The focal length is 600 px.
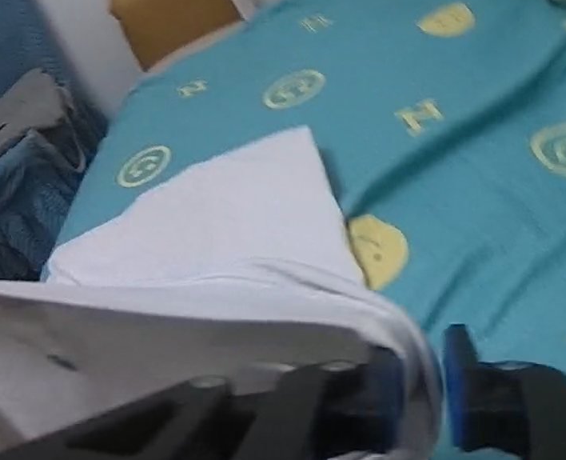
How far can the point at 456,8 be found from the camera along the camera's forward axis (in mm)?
701

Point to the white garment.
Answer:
(89,334)

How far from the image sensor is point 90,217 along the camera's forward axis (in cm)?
68.7

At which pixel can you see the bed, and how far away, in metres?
[552, 86], 0.493 metres

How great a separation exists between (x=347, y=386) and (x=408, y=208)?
345 mm

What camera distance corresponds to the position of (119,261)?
1.708ft

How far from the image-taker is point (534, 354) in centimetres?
29.5

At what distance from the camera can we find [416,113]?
21.06 inches

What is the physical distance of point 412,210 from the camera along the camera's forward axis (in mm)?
428

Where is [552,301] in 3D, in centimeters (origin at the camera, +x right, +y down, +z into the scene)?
(15.4, 4.3, 31.7)

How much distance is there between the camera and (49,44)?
1293 mm

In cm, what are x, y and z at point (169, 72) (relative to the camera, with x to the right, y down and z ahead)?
(-19.6, -25.6, 96.0)

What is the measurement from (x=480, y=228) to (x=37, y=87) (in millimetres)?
1126

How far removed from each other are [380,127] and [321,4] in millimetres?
418

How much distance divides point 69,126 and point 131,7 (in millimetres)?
264

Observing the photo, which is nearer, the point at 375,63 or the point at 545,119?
the point at 545,119

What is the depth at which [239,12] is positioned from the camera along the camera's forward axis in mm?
1080

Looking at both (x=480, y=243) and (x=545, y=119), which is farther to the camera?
(x=545, y=119)

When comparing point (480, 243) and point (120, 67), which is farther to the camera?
point (120, 67)
